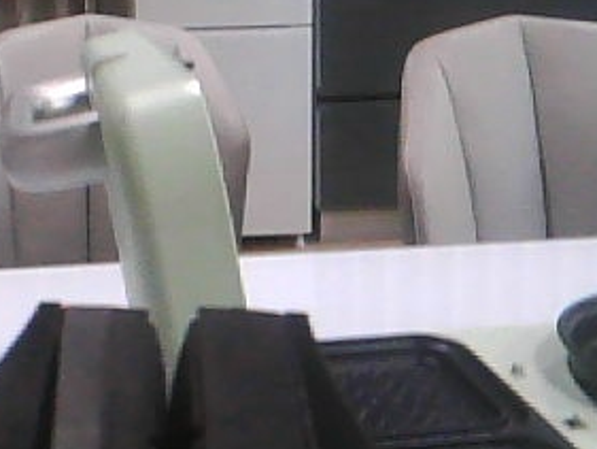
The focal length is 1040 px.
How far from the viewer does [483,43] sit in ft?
4.84

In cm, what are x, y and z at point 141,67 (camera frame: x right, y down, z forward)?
(-5.6, -5.6, 36.7)

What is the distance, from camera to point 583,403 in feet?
1.78

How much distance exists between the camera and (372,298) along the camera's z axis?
864mm

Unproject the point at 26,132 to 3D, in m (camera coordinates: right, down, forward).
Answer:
(-0.096, -0.032, 0.361)

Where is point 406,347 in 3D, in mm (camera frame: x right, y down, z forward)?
(61, 70, 616)

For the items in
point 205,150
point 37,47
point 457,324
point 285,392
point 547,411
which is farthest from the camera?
point 37,47

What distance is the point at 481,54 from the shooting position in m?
1.47

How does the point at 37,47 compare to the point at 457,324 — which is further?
the point at 37,47

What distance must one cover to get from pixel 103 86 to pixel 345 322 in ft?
1.58

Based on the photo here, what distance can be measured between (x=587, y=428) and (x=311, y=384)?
1.464 ft

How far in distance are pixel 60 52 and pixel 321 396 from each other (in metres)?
1.60

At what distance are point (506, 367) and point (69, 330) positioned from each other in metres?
0.50

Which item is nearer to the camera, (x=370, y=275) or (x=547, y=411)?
(x=547, y=411)

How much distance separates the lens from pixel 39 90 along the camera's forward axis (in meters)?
0.45

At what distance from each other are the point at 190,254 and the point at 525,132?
1.23 metres

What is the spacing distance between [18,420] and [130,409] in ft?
0.04

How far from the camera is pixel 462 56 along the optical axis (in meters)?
1.46

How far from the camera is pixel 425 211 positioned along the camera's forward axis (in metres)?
1.35

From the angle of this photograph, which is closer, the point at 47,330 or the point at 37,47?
the point at 47,330

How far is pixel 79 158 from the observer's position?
0.36 metres

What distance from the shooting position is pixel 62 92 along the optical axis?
0.46 metres

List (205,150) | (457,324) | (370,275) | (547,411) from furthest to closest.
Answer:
(370,275)
(457,324)
(547,411)
(205,150)
